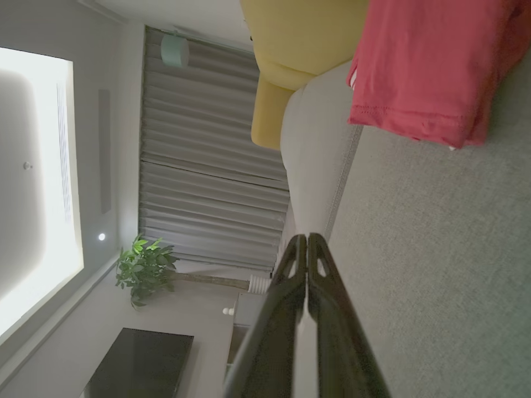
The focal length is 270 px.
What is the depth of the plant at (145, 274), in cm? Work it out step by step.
True size ≈ 72.3 cm
Edge pixels: (142, 306), (148, 245)
Apparent size = √((148 − 142)² + (306 − 245)²) = 61 px
Distance = focal length × true size / apparent size = 270 × 72.3 / 61 = 320.0 cm
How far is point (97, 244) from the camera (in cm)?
345.1
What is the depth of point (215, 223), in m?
4.002
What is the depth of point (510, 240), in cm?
13.1
